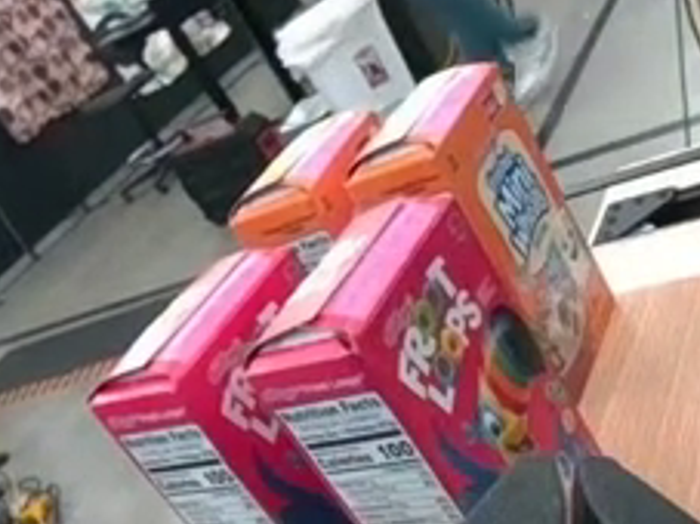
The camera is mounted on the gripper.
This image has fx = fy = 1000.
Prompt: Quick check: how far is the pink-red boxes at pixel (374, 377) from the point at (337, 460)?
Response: 0.04 m

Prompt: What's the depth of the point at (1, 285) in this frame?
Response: 5.54 m

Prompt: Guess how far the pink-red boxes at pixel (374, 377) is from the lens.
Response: 0.25 m

